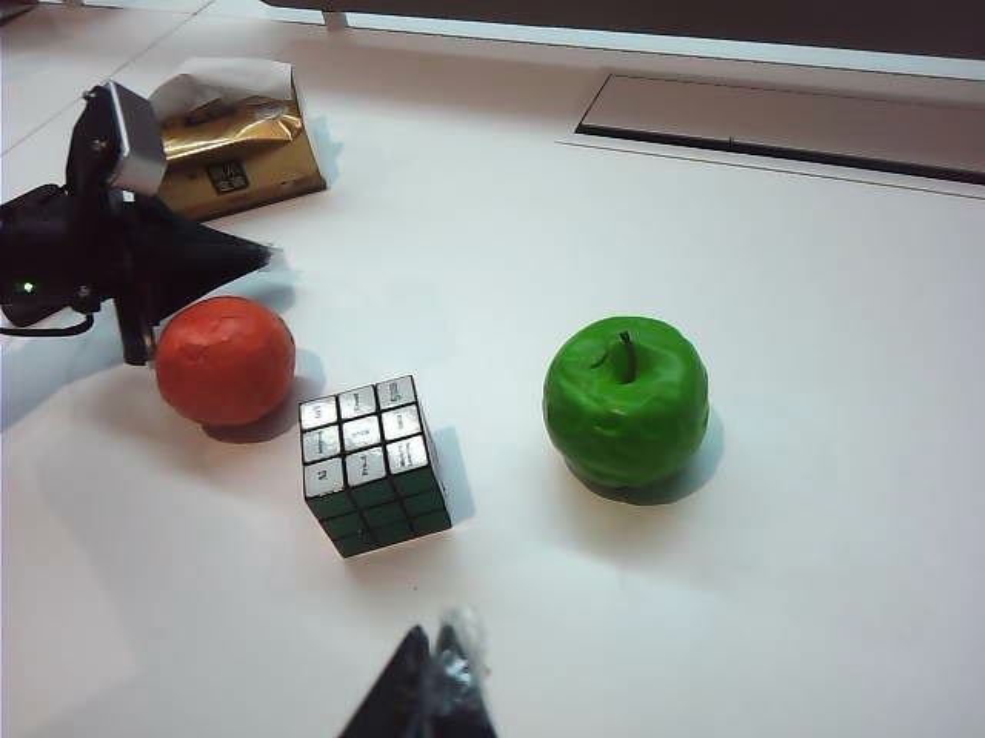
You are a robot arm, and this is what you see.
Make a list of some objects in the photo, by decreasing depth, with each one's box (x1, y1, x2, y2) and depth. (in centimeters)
1. gold tissue pack: [155, 63, 326, 220], 51.3 cm
2. rubik's cube: [300, 375, 451, 557], 30.8 cm
3. green apple: [543, 317, 710, 501], 30.6 cm

